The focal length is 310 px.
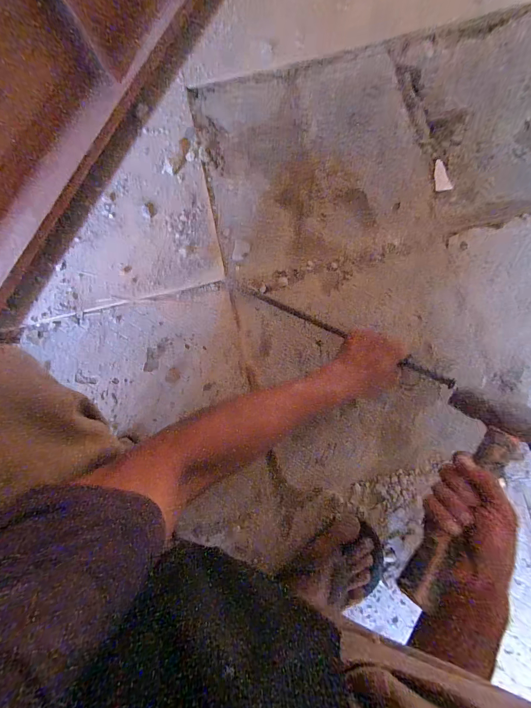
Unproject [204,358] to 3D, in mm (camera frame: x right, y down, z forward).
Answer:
(-110, 8, 552)

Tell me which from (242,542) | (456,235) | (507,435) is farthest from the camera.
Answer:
(456,235)

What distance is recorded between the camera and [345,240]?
0.570 meters

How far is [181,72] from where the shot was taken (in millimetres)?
590

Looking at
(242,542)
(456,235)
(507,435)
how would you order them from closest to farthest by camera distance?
(507,435) → (242,542) → (456,235)

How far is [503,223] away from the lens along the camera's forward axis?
54.9 cm

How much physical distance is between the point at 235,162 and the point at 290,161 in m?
0.105

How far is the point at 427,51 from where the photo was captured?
1.933ft

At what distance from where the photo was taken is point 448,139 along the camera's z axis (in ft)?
1.859

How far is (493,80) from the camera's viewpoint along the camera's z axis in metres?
0.577

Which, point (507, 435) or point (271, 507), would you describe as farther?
point (271, 507)

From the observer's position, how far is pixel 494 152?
1.845 feet

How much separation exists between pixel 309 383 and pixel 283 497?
0.645 feet

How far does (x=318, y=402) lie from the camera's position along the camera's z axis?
54.0cm

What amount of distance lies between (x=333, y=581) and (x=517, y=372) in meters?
0.452

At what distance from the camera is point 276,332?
1.824ft

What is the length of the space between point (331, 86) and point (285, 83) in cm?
8.7

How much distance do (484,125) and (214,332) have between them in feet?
2.049

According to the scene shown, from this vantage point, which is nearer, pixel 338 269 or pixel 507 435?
pixel 507 435

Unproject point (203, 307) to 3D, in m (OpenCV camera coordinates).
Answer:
(-0.112, -0.084, 0.559)

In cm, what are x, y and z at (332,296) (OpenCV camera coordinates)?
(12.1, -10.3, 55.7)

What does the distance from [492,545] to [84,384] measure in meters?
0.620

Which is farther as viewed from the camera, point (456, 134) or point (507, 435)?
point (456, 134)
